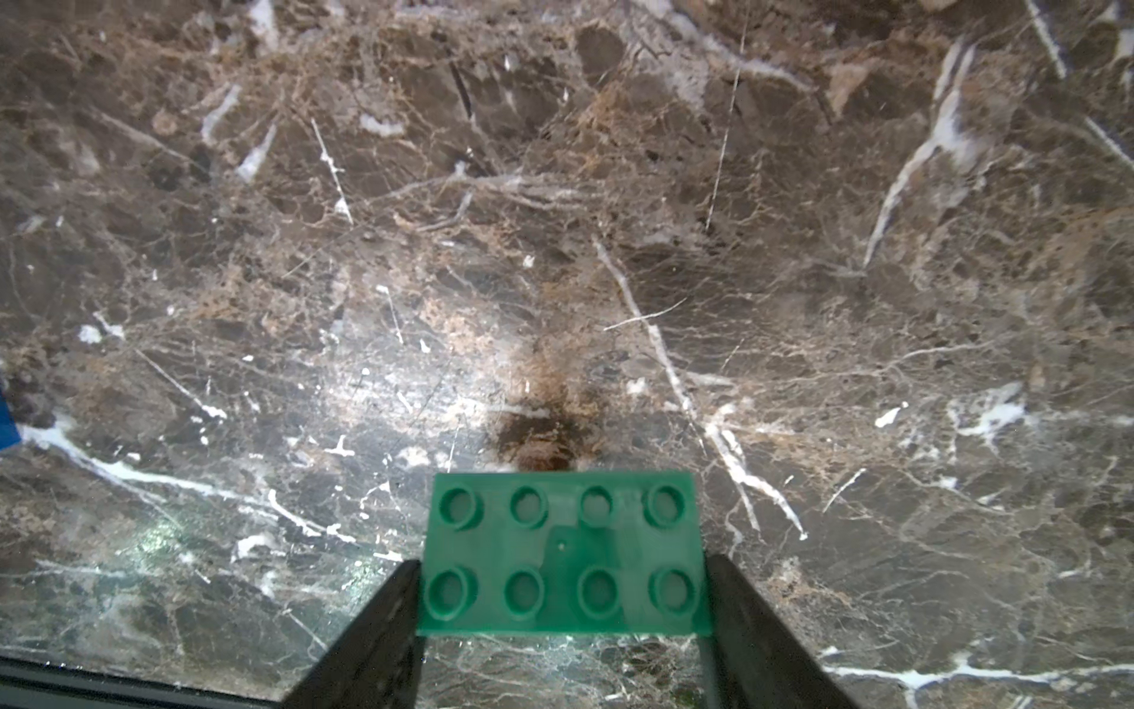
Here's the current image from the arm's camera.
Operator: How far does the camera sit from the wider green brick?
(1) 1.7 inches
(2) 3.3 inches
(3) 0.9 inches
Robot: 2
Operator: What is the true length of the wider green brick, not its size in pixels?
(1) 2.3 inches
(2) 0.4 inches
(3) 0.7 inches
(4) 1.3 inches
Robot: 1
